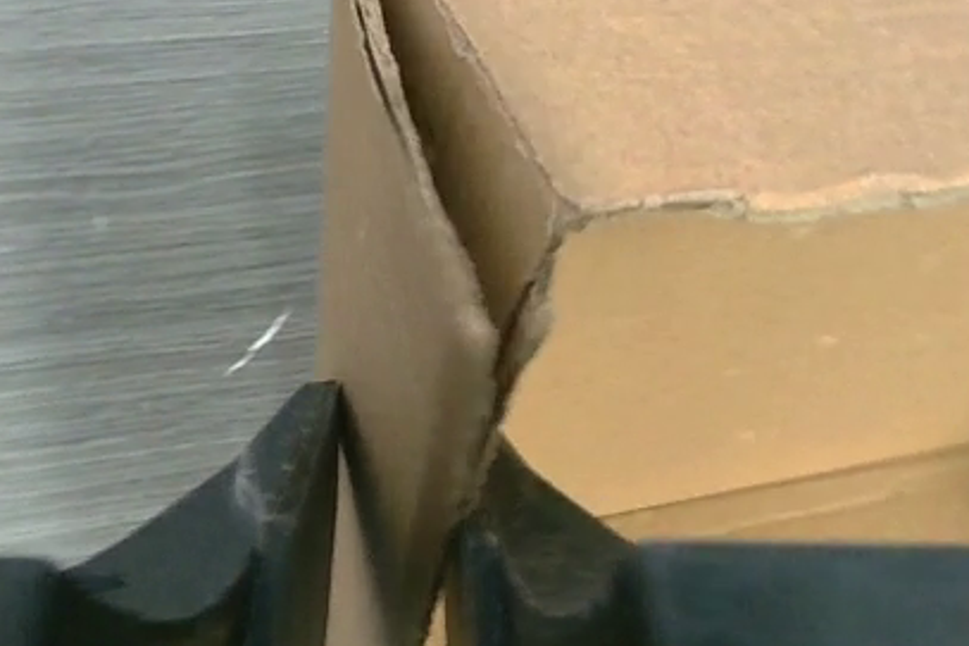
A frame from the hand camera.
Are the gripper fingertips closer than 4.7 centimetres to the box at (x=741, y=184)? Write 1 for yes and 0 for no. 0
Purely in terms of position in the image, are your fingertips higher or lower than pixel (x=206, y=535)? higher
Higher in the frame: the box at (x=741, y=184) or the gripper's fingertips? the box at (x=741, y=184)
